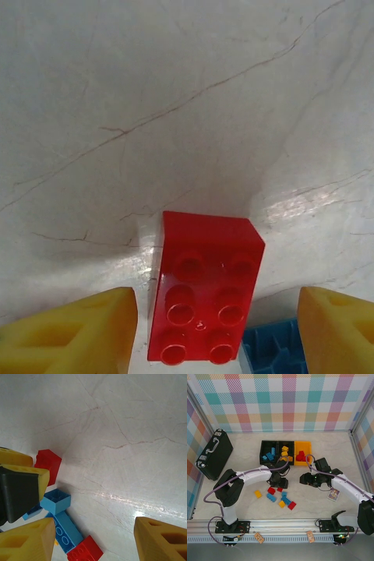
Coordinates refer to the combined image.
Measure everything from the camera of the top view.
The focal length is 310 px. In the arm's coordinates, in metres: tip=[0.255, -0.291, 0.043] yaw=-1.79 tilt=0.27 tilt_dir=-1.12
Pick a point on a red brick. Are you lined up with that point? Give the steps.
Red brick: pixel (203, 288)
Going straight down, the gripper lands at: (214, 295)
Offset right in the image: about -0.004 m
Offset up in the image: about 0.003 m
Image right, in the arm's axes = (cos(yaw), sin(yaw)) = (cos(-1.79), sin(-1.79)) = (-0.217, -0.976)
Image up, in the arm's axes = (-sin(yaw), cos(yaw)) = (0.976, -0.217)
Move = offset right * image right + offset up * image up = -0.004 * (-0.217, -0.976) + 0.003 * (0.976, -0.217) = (0.004, 0.003) m
New position = tip + move = (0.255, -0.291) + (0.004, 0.003) = (0.259, -0.288) m
Distance to move = sqrt(0.004^2 + 0.003^2) = 0.005 m
Lined up (within 0.02 m)? 0.005 < 0.02, so yes
